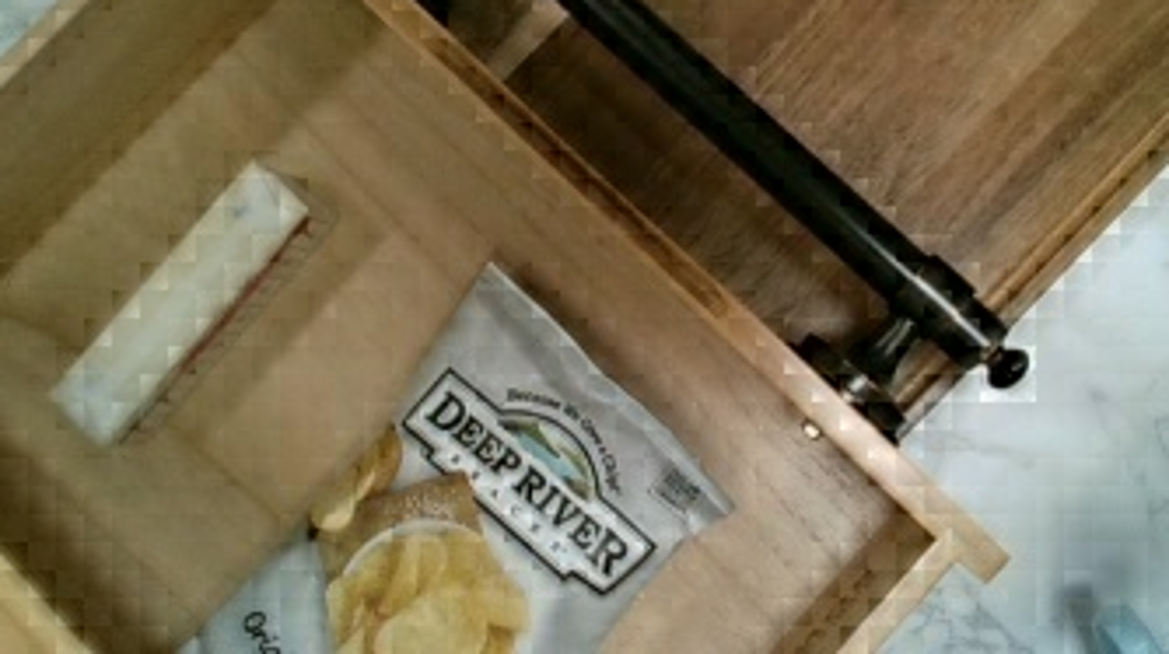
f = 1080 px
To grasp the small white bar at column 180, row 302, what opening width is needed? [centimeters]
3.0 centimeters

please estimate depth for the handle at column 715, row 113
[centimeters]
38.0 centimeters

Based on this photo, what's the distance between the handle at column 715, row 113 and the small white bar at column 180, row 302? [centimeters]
21.0 centimeters

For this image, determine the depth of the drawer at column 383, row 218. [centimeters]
43.7 centimeters

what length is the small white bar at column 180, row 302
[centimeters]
11.2 centimeters

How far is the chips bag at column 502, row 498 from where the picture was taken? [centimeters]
38.6 centimeters

